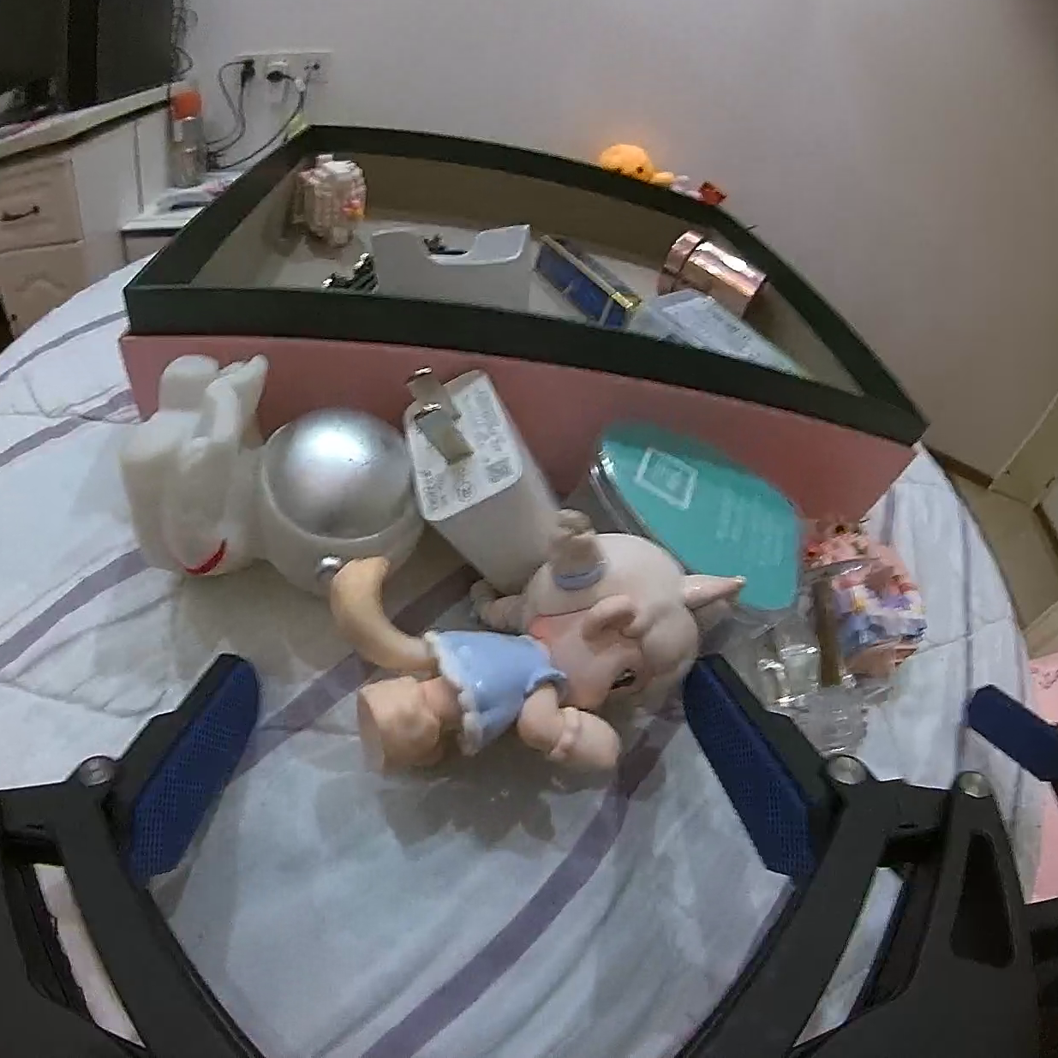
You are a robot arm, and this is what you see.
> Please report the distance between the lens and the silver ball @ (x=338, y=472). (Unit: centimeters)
11.0 centimeters
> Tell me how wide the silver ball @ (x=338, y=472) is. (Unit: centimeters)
3.2 centimeters
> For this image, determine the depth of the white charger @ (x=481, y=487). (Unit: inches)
4.1 inches
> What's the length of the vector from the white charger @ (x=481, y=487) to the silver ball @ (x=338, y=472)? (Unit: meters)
0.031 meters
